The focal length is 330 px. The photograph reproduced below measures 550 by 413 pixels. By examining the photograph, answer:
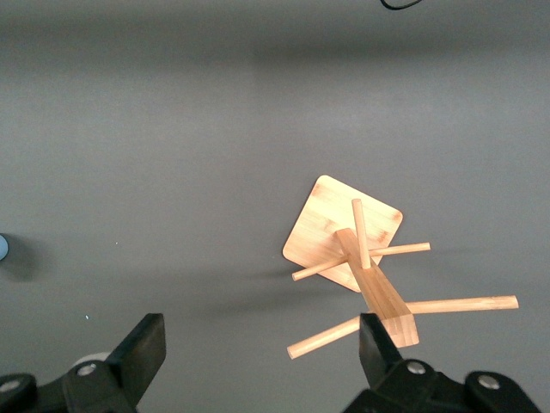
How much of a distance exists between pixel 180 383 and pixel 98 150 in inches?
18.32

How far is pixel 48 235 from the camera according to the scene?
61.8cm

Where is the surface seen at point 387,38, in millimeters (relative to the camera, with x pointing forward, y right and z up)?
(542, 180, 278)

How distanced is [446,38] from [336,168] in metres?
0.274

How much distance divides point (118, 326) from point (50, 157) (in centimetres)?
33.9

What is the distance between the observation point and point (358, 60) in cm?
54.9

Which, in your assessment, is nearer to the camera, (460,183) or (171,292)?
(460,183)

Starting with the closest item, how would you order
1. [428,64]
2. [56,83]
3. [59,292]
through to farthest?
[428,64], [56,83], [59,292]

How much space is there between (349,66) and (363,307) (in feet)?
1.378

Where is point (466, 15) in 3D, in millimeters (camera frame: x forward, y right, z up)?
(531, 304, 309)

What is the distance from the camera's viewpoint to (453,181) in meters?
0.564

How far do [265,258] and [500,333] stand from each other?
0.444m

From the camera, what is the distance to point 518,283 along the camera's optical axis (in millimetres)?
578

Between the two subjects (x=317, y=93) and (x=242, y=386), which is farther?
(x=242, y=386)

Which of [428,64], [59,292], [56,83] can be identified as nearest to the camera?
[428,64]

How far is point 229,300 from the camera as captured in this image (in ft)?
2.014

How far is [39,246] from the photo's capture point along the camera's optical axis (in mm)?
622

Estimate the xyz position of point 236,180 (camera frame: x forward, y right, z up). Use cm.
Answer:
(58.5, -7.1, 4.8)

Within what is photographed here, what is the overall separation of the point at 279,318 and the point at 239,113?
1.233 feet

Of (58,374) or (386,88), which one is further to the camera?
(58,374)

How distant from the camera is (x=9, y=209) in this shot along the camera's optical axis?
2.020 ft

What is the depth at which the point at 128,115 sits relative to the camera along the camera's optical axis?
22.93 inches

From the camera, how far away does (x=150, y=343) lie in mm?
136
